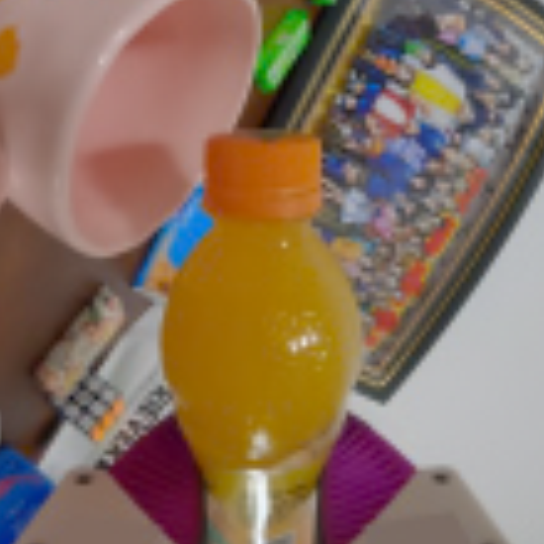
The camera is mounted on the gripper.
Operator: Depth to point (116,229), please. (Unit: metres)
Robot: Approximately 0.134 metres.
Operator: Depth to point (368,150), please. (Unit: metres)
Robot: Approximately 0.518 metres.
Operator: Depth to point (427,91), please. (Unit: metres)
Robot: Approximately 0.479 metres.
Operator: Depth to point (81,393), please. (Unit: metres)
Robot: Approximately 0.385 metres.
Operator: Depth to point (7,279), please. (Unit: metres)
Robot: Approximately 0.230 metres.
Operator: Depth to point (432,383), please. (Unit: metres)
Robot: Approximately 0.693 metres.
